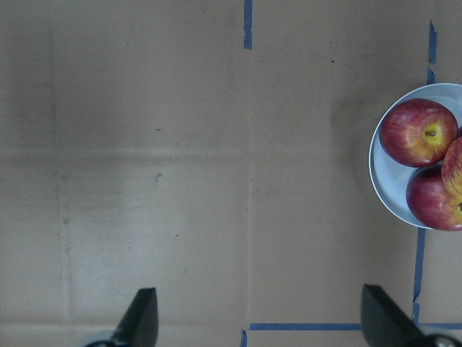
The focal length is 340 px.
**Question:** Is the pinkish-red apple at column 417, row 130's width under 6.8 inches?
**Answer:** Yes

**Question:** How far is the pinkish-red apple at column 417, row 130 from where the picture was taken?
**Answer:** Around 14.3 inches

